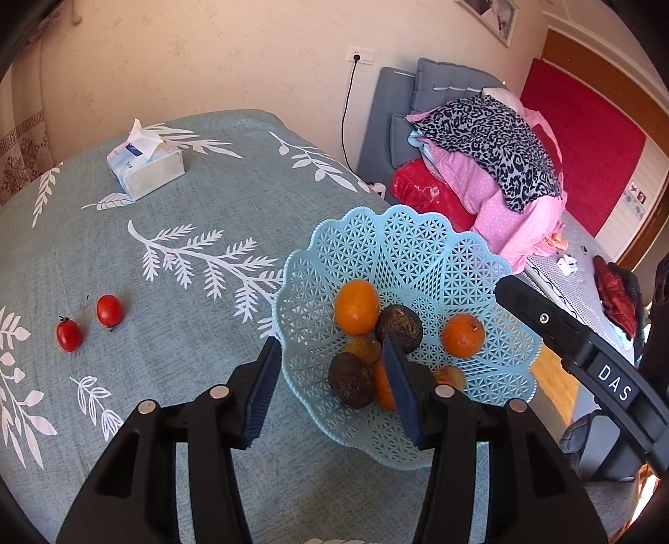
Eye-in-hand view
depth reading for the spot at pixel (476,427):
2 in
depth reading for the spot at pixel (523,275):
38 in
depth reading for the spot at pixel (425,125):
46 in
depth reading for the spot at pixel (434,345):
8 in
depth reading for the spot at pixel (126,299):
7 in
